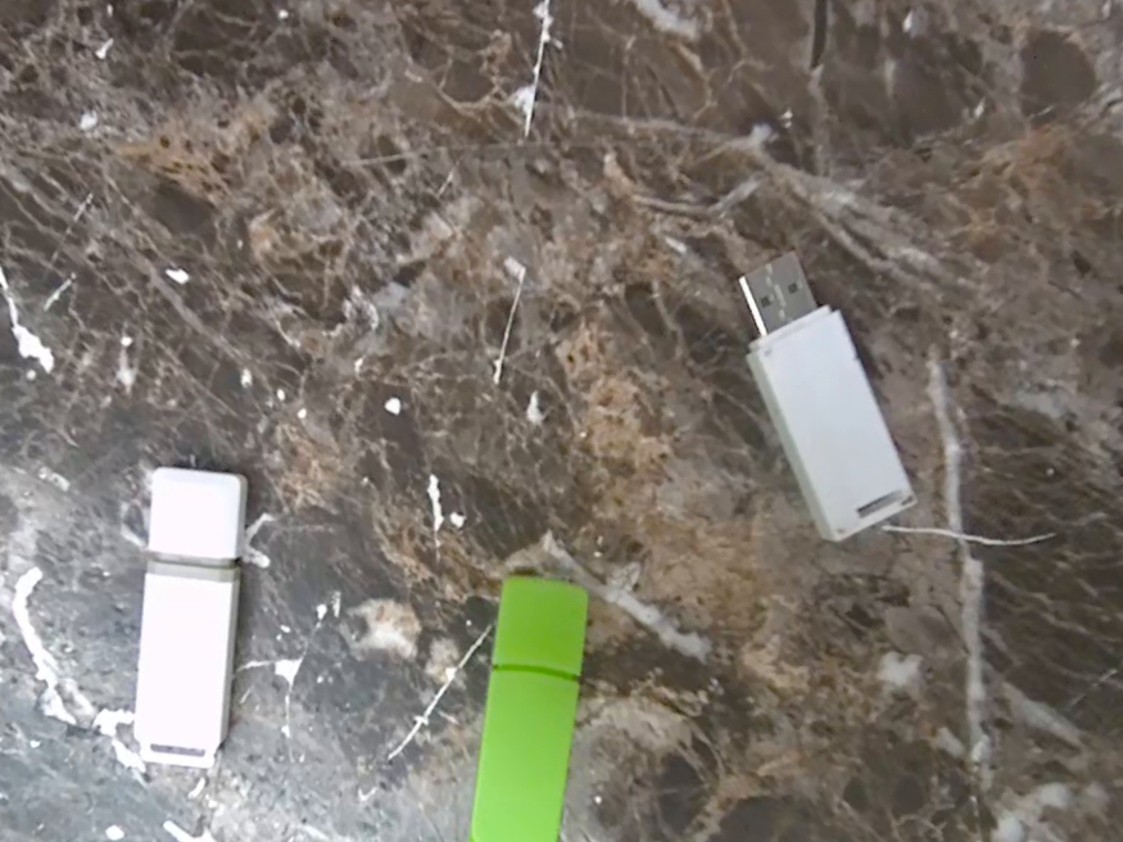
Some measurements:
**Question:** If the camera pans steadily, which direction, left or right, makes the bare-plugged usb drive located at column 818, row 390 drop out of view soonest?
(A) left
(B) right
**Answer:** A

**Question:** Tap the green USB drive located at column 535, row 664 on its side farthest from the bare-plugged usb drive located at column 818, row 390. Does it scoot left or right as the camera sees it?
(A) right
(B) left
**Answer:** A

